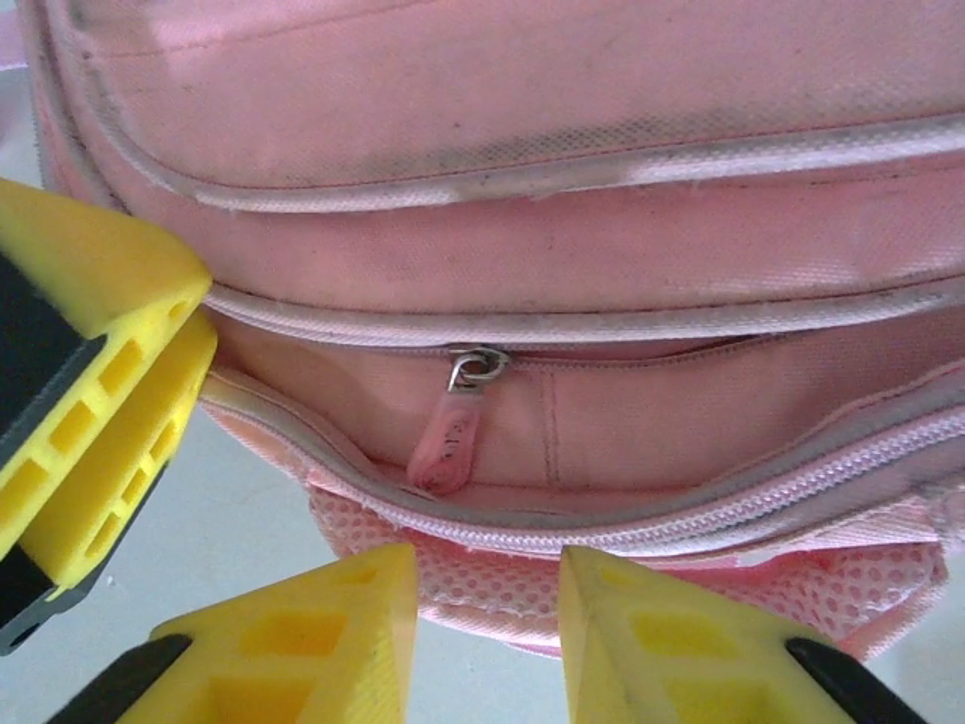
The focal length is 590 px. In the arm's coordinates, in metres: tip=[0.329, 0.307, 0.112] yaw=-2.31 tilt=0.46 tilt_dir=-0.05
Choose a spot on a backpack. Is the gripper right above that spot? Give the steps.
Backpack: at (528, 151)
Where the gripper would land: (521, 524)
Offset right in the picture ≈ 0.002 m
Offset up in the picture ≈ 0.069 m
Picture right, in the arm's axes = (cos(yaw), sin(yaw)) = (cos(-2.31), sin(-2.31)) = (-0.674, -0.739)
Picture up, in the arm's axes = (-sin(yaw), cos(yaw)) = (0.739, -0.674)
Move = offset right * picture right + offset up * picture up = 0.002 * (-0.674, -0.739) + 0.069 * (0.739, -0.674) = (0.050, -0.048) m
Target = tip + move = (0.329, 0.307) + (0.050, -0.048) = (0.379, 0.259) m
Distance to move = sqrt(0.050^2 + (-0.048)^2) = 0.069 m
Lined up (within 0.02 m)? 0.069 >= 0.02, so no
